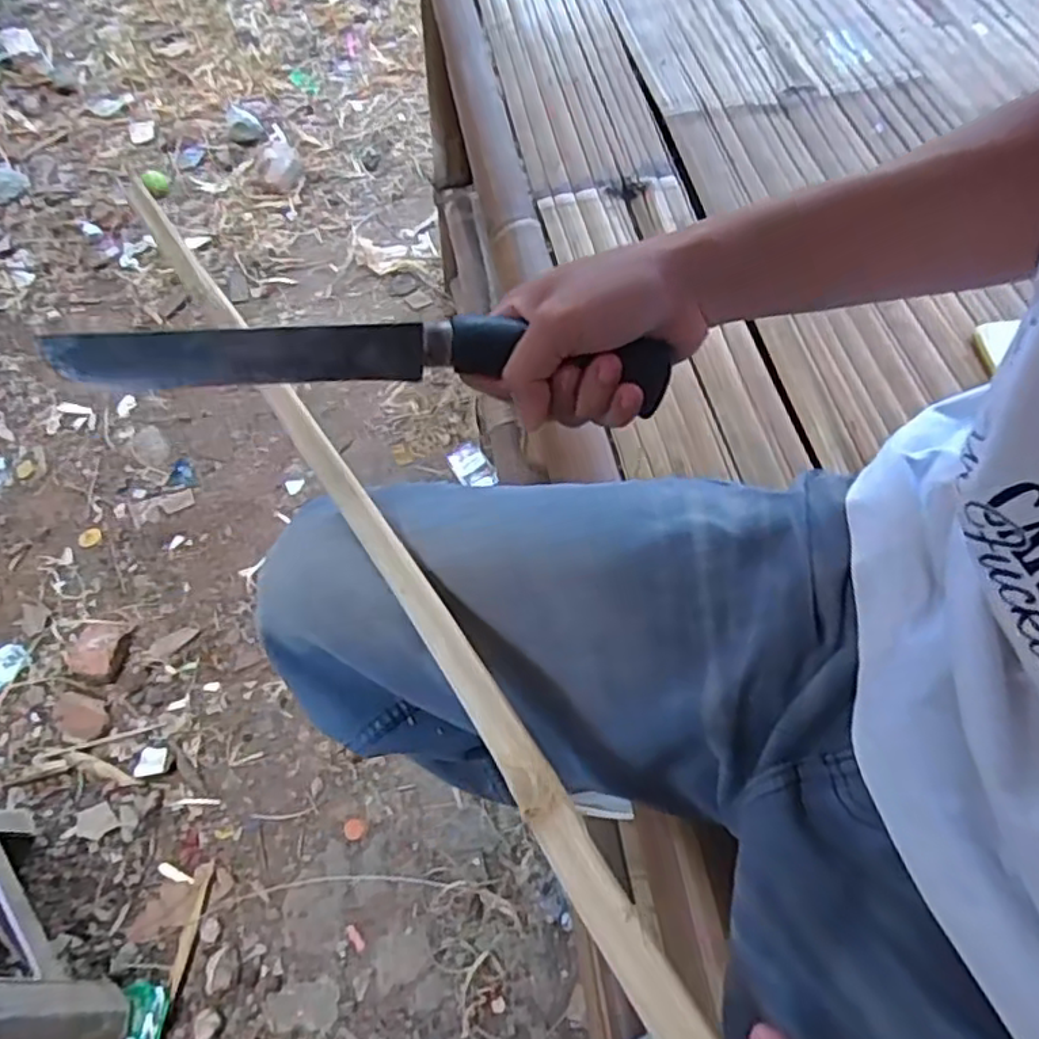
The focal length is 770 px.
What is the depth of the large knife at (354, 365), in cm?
36.7
